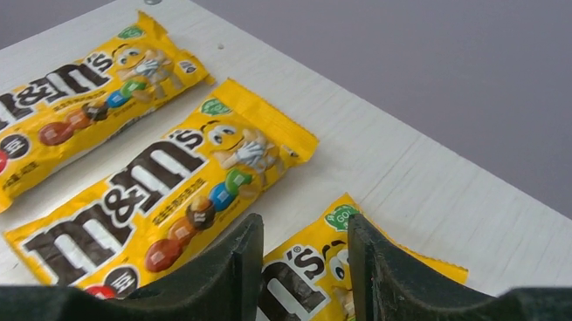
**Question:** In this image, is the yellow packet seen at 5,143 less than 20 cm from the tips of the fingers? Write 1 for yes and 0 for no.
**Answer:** 1

